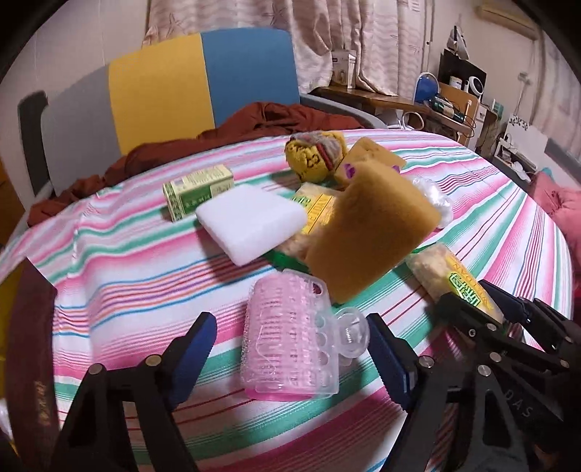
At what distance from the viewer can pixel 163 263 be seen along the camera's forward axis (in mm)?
164

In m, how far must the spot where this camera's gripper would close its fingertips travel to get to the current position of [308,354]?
0.041

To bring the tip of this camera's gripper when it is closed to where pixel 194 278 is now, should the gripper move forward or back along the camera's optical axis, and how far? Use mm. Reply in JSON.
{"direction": "forward", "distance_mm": 24}

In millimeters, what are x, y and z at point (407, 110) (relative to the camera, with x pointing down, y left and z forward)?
(-679, -564, 788)

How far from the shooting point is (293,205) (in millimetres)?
148

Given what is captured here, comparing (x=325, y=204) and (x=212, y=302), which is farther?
(x=325, y=204)

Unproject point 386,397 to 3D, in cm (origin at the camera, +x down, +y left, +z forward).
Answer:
(8.1, -5.5, 9.8)

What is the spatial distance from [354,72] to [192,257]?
123.5 cm

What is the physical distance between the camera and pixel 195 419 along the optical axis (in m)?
0.088

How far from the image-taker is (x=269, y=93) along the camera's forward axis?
727 mm

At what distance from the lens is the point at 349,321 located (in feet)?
0.363

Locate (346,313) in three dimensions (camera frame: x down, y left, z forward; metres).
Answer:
(0.032, -0.031, 0.114)

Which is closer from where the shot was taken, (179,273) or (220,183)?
(179,273)

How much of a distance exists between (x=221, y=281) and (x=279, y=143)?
0.271 meters

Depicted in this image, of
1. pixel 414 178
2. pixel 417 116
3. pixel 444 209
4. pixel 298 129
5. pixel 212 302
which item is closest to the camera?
pixel 212 302

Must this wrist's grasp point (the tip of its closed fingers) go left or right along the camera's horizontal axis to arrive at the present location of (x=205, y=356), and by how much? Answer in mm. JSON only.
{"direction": "left", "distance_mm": 40}

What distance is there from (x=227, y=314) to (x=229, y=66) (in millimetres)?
895

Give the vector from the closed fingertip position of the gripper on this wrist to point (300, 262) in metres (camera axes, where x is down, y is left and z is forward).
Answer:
(-0.029, -0.008, 0.024)

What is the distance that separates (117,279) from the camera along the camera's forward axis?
5.70 inches

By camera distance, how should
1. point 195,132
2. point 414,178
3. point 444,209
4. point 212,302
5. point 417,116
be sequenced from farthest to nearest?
point 417,116, point 195,132, point 414,178, point 444,209, point 212,302

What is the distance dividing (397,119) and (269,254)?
107.4 cm

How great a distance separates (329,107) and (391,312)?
77.3 centimetres

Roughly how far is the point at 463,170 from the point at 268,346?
483 mm

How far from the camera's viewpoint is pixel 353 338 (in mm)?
106

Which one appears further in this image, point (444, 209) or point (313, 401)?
point (444, 209)

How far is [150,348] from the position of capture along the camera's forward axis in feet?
0.375

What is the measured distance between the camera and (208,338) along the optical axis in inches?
3.92
